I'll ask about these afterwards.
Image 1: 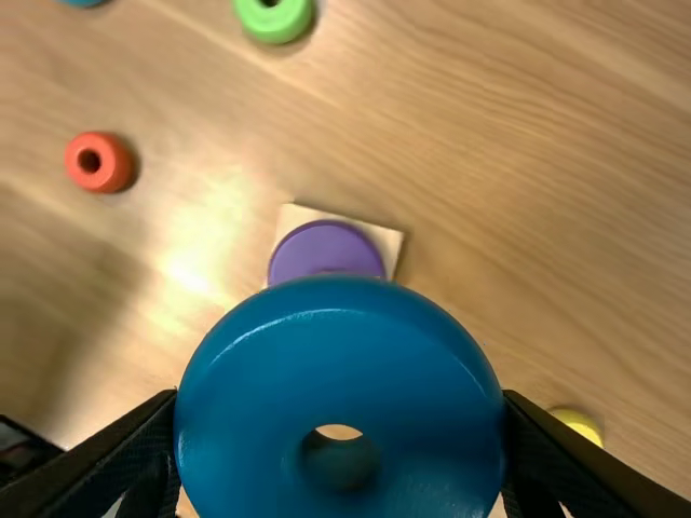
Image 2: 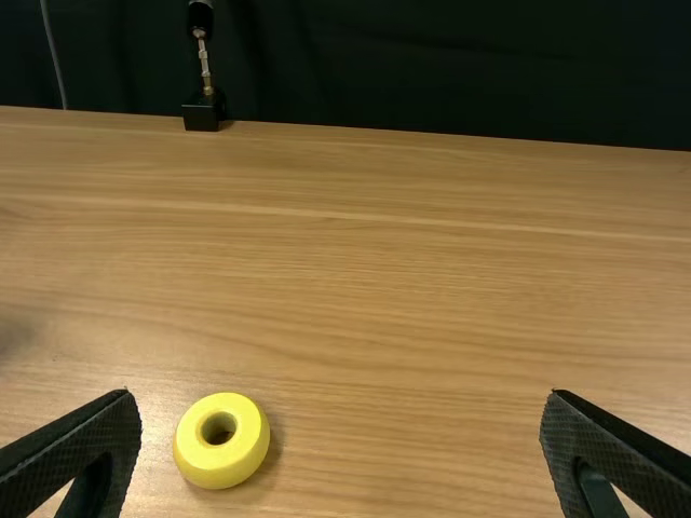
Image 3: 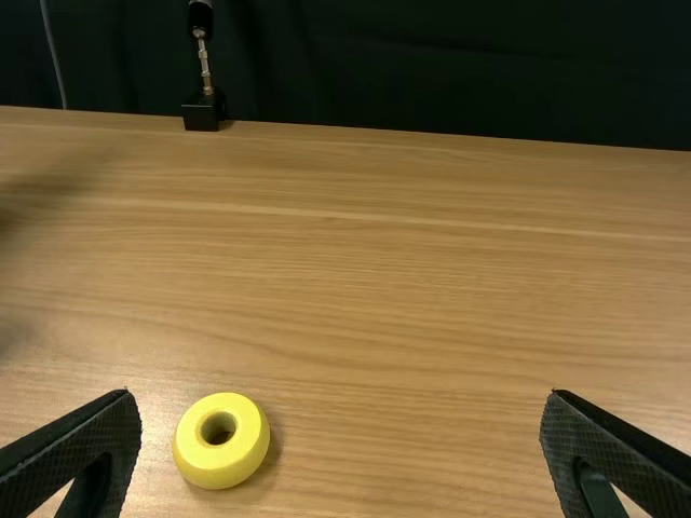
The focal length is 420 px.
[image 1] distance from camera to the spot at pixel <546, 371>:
305 mm
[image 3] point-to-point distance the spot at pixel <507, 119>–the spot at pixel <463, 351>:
499 mm
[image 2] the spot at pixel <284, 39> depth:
649 mm
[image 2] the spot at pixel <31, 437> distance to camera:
69 mm
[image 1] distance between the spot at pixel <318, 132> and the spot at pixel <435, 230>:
108 mm
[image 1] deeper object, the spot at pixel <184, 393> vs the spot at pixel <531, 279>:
the spot at pixel <531, 279>
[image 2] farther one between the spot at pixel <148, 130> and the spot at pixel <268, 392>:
the spot at pixel <148, 130>
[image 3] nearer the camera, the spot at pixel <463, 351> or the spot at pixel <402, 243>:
the spot at pixel <463, 351>
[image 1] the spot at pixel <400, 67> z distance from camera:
284 mm
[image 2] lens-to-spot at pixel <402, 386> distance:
263 mm
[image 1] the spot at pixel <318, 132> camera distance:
293 mm
